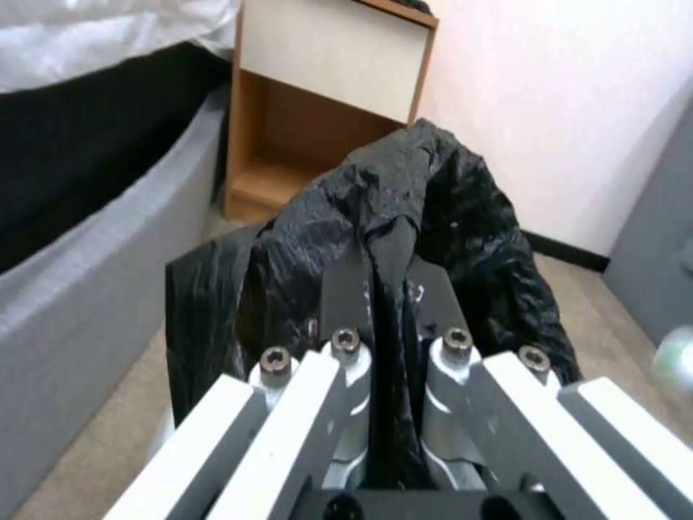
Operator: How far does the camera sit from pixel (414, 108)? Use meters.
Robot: Approximately 0.763 m
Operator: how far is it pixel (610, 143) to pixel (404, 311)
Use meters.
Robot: Approximately 1.320 m
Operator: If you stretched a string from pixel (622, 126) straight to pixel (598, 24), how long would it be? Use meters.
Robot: Approximately 0.255 m
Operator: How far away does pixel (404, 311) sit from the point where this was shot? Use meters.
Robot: Approximately 0.106 m
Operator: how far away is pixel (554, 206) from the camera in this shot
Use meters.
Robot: Approximately 1.177 m
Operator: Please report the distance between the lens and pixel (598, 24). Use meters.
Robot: Approximately 0.993 m
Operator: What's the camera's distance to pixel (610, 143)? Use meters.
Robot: Approximately 1.104 m
